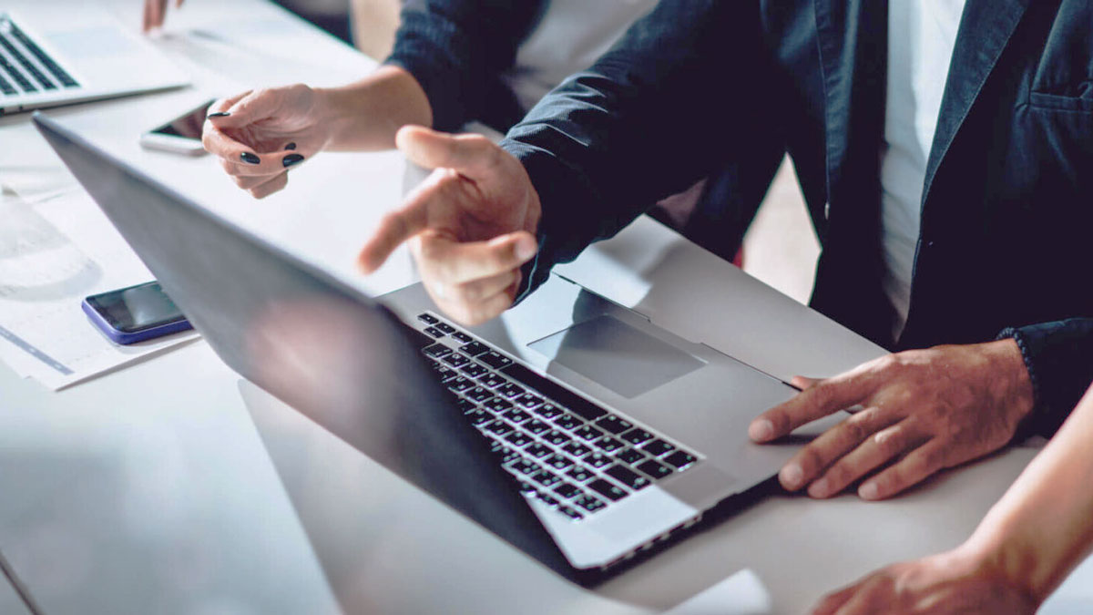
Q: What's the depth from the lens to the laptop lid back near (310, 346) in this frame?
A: Approximately 0.734 metres.
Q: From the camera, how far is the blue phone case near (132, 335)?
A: Approximately 0.927 metres.
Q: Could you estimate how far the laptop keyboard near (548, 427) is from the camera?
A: Approximately 0.819 metres.
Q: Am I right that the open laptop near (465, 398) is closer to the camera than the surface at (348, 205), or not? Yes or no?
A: Yes.
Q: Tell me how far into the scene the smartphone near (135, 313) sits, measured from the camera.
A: Approximately 0.947 metres.
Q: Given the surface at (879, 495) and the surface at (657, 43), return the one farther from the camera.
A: The surface at (657, 43).
